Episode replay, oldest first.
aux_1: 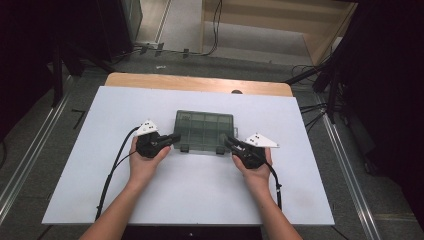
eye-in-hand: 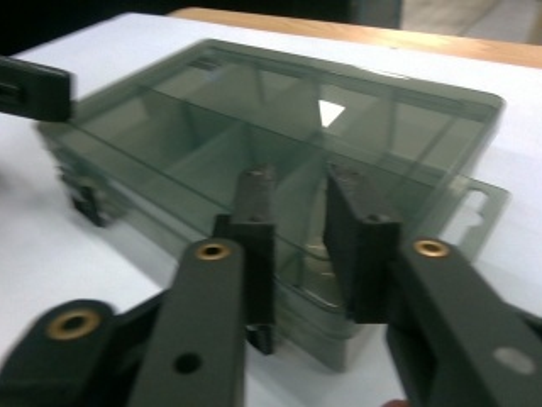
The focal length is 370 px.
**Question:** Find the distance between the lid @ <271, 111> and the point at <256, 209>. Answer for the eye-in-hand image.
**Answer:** 12.1 cm.

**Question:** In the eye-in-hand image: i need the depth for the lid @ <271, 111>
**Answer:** 19.2 cm.

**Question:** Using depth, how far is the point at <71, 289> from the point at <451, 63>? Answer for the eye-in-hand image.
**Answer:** 30.7 cm.

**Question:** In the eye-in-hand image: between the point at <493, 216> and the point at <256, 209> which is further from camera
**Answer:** The point at <493, 216>.

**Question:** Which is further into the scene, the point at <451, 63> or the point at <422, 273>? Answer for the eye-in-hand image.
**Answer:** The point at <451, 63>.

